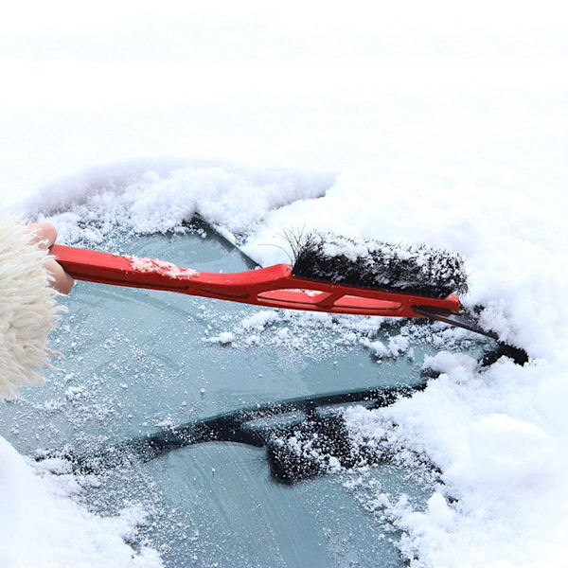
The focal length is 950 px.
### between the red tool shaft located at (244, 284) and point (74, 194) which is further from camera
point (74, 194)

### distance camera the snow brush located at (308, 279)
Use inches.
39.9 inches

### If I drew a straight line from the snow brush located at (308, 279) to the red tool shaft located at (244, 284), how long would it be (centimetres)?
7.0 centimetres

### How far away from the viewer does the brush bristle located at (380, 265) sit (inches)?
40.1 inches

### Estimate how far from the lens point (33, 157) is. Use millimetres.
1298 millimetres

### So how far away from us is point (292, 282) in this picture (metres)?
1.019 metres

